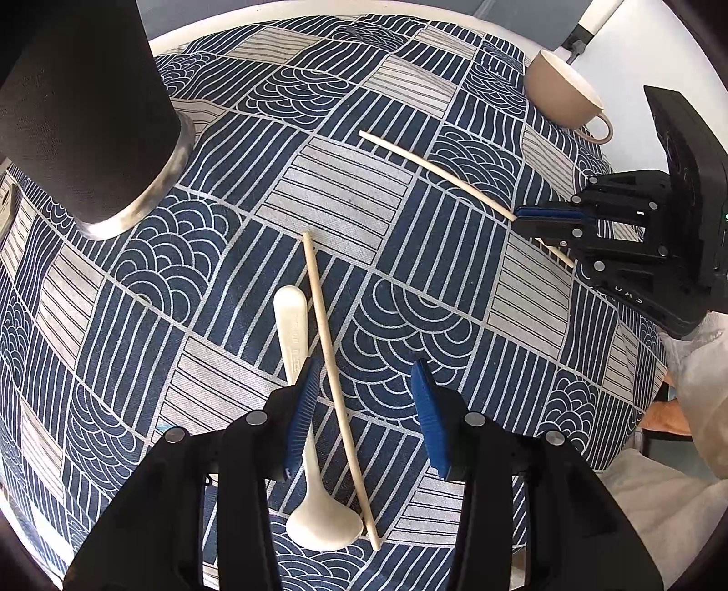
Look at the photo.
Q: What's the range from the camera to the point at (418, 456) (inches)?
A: From where the picture was taken, the point at (418, 456) is about 5.3 inches away.
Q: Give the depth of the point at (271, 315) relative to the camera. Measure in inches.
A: In this image, the depth of the point at (271, 315) is roughly 5.4 inches.
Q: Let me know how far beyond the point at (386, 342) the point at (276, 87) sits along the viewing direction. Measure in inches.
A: Measured from the camera, the point at (276, 87) sits behind the point at (386, 342) by 1.0 inches.
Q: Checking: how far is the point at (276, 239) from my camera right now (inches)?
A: The point at (276, 239) appears at a camera distance of 5.8 inches.
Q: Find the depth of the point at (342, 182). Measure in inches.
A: The point at (342, 182) lies at roughly 6.3 inches from the camera.
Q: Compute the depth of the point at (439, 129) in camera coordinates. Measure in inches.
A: The scene depth at the point at (439, 129) is 7.3 inches.
